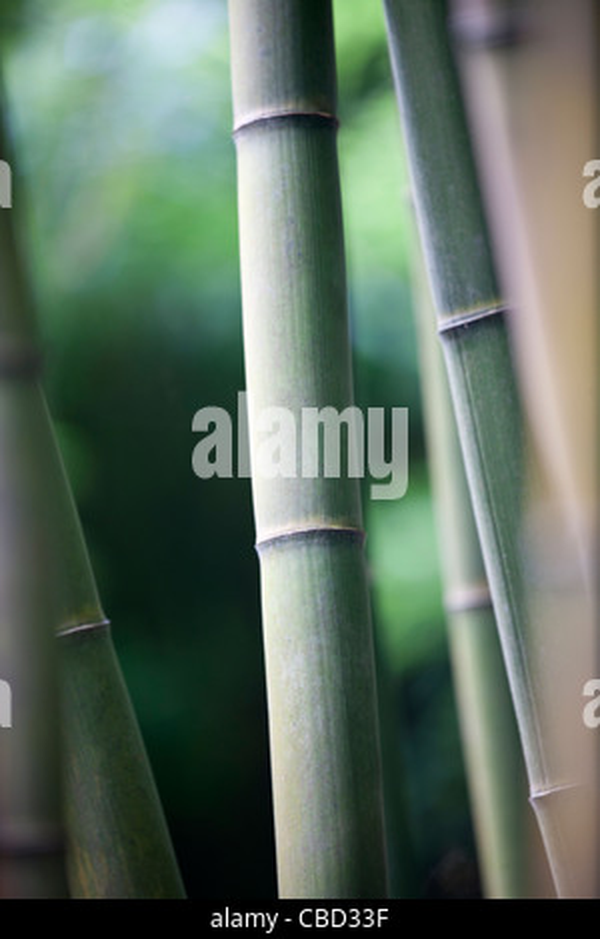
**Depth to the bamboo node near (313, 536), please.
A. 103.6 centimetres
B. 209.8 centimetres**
A. 103.6 centimetres

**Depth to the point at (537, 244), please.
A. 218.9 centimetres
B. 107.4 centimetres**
B. 107.4 centimetres

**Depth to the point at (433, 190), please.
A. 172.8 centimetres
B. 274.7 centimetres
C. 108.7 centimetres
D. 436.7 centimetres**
C. 108.7 centimetres

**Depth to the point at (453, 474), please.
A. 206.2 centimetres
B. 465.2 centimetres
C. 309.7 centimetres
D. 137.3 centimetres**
D. 137.3 centimetres

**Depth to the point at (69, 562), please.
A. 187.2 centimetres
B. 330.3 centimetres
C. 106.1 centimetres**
C. 106.1 centimetres

